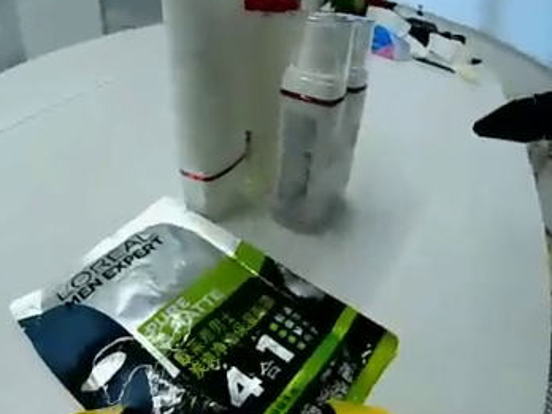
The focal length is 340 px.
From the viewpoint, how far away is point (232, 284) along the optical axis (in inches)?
6.24

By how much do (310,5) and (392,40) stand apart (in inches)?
9.25

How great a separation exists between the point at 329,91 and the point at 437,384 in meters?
0.145

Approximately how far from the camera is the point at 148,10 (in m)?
2.480

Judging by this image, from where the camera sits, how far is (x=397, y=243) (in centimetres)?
20.4

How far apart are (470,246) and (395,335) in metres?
0.111

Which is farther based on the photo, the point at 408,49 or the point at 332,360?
the point at 408,49

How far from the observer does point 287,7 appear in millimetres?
165

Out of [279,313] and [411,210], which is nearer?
[279,313]

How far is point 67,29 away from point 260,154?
2.841m

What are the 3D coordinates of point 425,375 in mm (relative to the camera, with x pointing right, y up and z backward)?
(75, -75, -134)

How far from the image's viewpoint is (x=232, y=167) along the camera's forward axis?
18.6 cm

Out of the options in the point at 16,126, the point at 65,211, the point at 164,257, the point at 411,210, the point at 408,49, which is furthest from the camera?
the point at 408,49

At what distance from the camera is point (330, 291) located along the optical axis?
16.9 cm

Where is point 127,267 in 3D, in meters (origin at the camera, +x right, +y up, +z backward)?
(-0.077, -0.030, -0.160)

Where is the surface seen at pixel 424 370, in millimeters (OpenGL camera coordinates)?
(75, -73, -136)

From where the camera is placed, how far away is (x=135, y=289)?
15.0 cm

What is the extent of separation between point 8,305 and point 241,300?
13.0 centimetres

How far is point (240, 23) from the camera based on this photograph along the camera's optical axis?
15.2 cm

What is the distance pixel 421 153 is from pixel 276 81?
0.195m

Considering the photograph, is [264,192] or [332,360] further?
[264,192]

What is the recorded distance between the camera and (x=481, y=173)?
0.308 m

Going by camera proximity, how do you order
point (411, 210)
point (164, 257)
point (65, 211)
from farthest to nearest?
point (411, 210), point (65, 211), point (164, 257)
